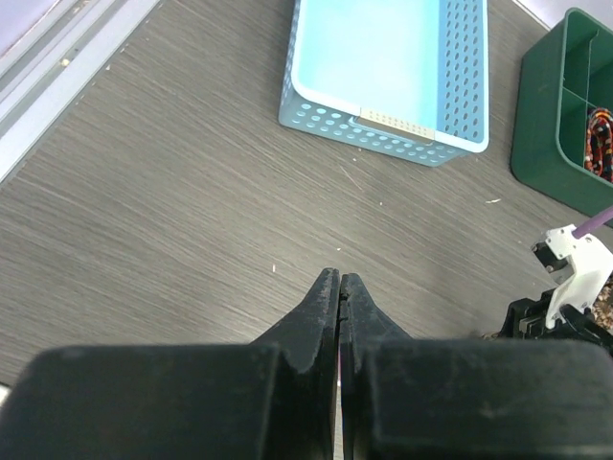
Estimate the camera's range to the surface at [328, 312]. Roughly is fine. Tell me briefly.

Looking through the camera, the surface at [328, 312] is about 10 cm away.

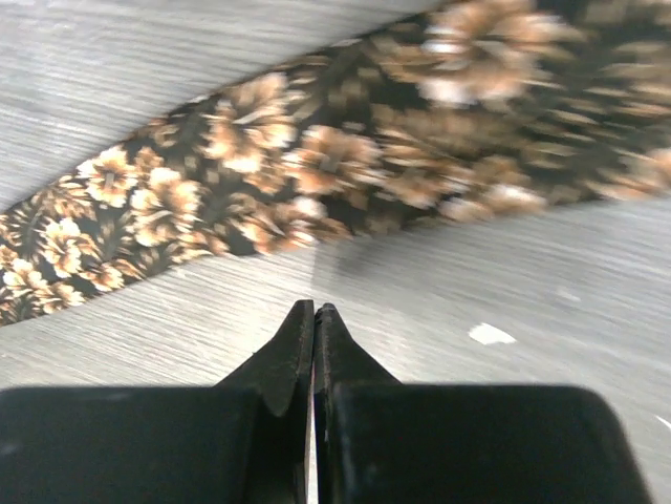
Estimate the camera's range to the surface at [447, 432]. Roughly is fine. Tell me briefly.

Looking through the camera, the surface at [447, 432] is about 3 cm away.

